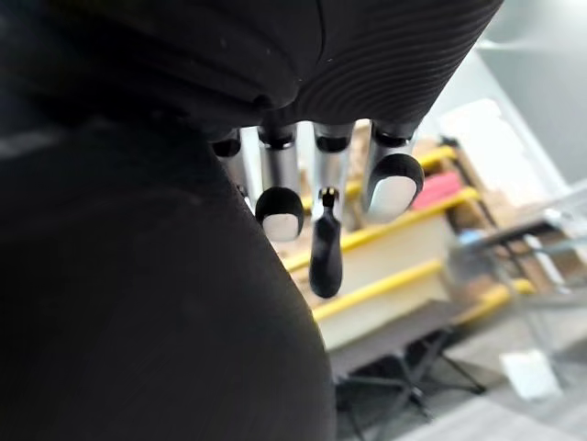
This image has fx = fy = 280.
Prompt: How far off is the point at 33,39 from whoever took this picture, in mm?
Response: 38

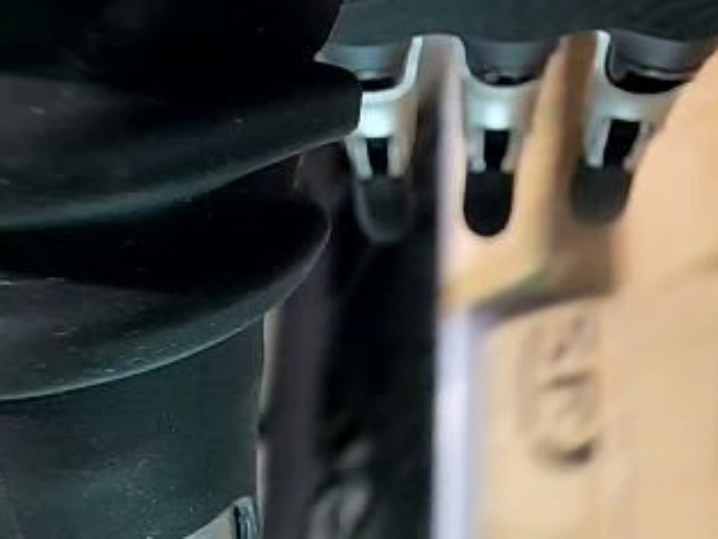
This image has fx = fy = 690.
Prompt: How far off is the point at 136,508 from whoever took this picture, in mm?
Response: 76

